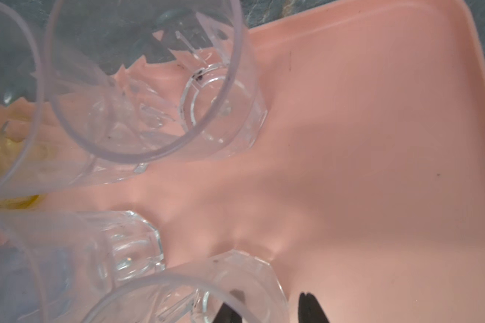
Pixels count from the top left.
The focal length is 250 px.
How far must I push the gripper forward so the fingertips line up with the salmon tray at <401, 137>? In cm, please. Approx. 8.4cm
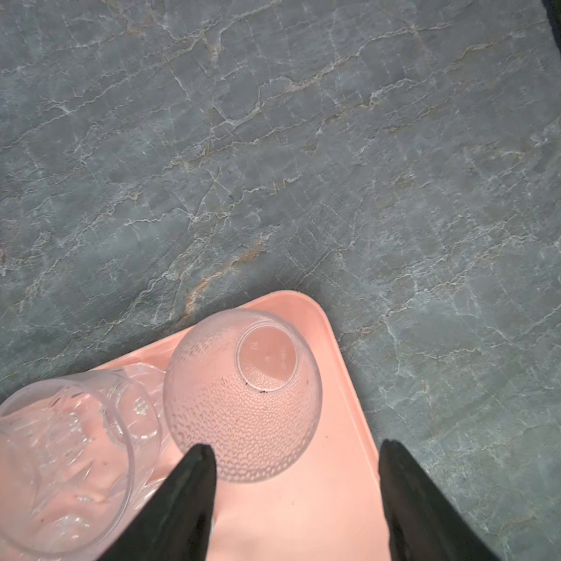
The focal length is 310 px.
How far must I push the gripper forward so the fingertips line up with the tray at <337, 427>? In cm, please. Approx. 10.7cm
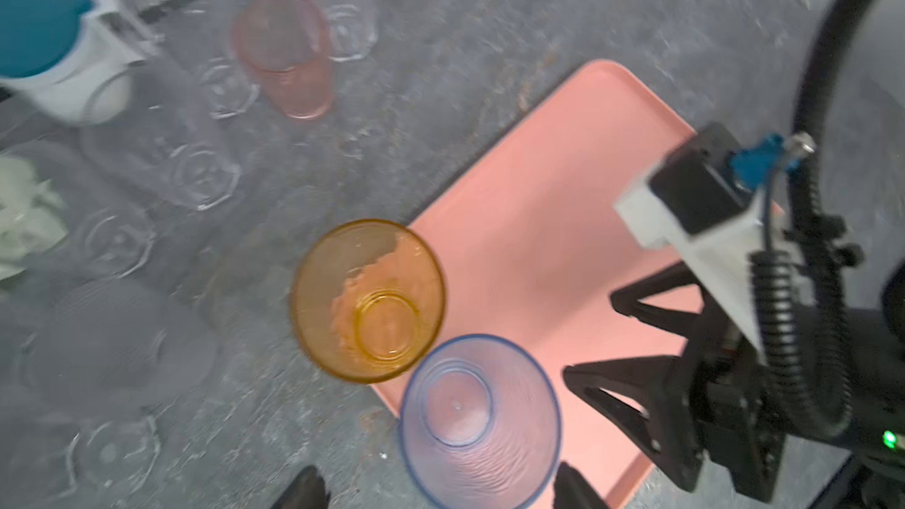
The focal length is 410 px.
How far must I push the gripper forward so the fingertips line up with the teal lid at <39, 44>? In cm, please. Approx. 29.7cm
